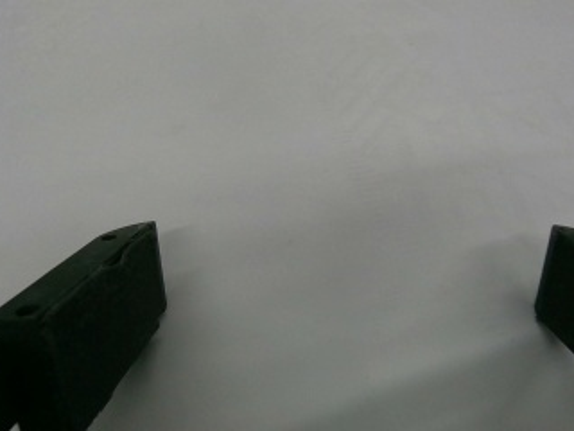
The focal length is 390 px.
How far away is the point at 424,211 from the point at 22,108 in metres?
0.142

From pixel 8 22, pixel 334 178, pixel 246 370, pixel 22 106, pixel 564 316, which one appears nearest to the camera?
pixel 564 316

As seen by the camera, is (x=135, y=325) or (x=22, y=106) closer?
(x=135, y=325)

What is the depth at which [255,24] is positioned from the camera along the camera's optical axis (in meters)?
0.155

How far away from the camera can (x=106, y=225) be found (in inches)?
4.71

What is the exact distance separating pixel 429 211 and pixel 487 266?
2.2 centimetres

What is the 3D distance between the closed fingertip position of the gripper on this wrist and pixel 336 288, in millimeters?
14

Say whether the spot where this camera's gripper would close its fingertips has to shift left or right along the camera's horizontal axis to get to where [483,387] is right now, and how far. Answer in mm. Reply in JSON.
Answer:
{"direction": "right", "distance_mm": 32}

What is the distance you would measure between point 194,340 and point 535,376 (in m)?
0.087

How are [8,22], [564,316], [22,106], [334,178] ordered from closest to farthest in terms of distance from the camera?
[564,316], [334,178], [22,106], [8,22]

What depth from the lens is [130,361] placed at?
77mm

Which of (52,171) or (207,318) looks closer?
(207,318)

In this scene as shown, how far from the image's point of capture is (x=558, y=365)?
93 millimetres

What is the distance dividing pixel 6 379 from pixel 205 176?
7.6 cm

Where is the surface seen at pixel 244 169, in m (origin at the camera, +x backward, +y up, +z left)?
(-0.125, 0.014, 0.013)

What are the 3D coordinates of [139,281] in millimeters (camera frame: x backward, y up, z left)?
(-80, -13, 30)

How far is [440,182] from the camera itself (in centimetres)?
11.7

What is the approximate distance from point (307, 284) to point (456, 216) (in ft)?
0.159

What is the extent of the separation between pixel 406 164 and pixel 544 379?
0.069m

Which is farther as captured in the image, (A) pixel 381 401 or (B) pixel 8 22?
(B) pixel 8 22

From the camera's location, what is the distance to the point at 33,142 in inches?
5.32

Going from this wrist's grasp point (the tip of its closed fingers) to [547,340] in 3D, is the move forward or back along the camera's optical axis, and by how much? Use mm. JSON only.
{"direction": "back", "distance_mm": 17}

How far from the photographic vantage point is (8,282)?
0.114 m

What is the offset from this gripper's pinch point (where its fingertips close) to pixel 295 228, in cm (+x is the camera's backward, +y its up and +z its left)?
(-0.2, 0.4, 1.4)

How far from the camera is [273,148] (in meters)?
0.128

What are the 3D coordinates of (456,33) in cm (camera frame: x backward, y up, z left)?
(-14.5, 7.0, -6.5)

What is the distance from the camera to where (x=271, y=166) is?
125mm
